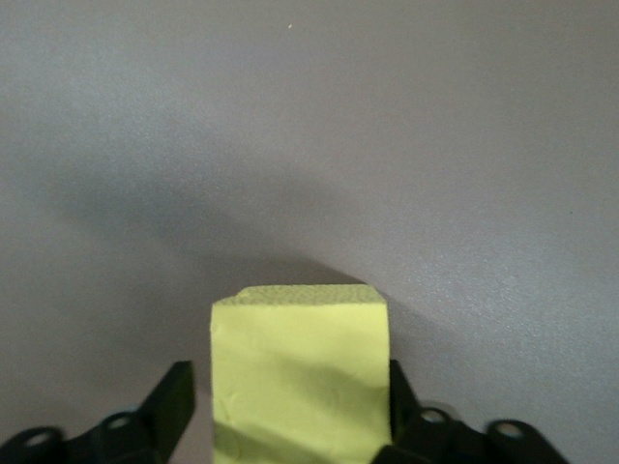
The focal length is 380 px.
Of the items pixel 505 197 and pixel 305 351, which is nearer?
pixel 305 351

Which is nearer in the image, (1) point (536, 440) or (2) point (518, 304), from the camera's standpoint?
(1) point (536, 440)

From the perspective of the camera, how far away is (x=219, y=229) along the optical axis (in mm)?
185

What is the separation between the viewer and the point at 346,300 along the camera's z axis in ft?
0.425

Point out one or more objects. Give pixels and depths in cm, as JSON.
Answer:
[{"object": "yellow block", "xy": [301, 371], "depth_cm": 12.2}]

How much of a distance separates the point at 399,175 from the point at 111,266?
0.494 ft

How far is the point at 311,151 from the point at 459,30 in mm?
91

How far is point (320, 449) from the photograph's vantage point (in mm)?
121

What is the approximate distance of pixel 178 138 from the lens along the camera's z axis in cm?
18.7

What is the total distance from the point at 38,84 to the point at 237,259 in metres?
0.140

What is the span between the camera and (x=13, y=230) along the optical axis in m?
0.193

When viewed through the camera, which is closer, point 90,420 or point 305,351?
point 305,351

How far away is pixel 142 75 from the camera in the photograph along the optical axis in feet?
0.620

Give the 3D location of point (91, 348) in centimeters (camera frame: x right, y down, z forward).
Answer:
(-11.2, 5.8, 18.9)

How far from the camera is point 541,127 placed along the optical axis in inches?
6.88

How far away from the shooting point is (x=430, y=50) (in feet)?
0.587

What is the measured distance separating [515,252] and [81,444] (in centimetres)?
18.2

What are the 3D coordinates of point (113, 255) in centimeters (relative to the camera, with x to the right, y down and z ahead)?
(-10.0, 1.1, 18.9)
